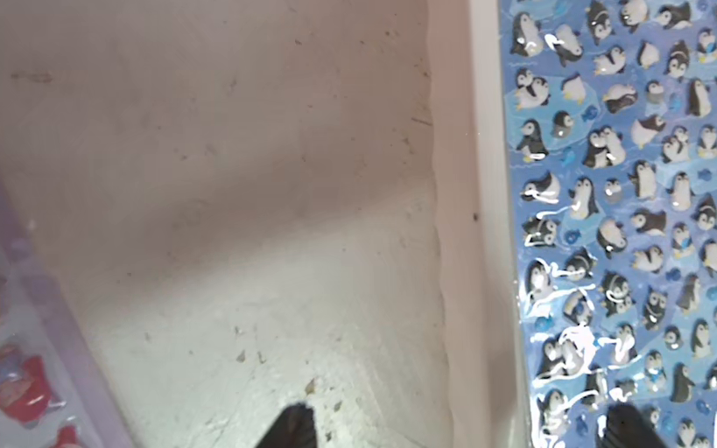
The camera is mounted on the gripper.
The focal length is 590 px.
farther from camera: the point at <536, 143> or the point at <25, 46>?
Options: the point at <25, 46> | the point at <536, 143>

the point at <536, 143>

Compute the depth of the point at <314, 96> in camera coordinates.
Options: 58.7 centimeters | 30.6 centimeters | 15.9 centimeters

15.9 centimeters

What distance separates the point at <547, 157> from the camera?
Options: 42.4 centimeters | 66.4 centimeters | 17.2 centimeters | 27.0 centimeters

17.2 centimeters

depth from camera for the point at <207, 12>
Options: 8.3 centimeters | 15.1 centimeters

15.1 centimeters

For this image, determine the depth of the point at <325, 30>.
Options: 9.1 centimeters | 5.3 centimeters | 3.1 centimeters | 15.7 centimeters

15.7 centimeters

